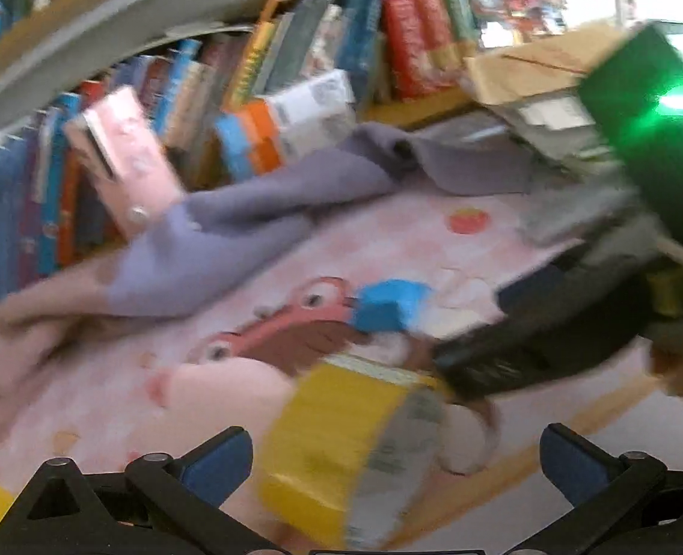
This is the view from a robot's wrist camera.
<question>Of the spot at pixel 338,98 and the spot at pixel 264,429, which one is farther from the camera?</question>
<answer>The spot at pixel 338,98.</answer>
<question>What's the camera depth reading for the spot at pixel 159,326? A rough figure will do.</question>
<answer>16 inches.</answer>
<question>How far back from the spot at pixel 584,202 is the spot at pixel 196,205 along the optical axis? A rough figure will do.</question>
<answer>4 inches.</answer>
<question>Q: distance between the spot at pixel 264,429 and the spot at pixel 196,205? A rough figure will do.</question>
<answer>11 inches.</answer>
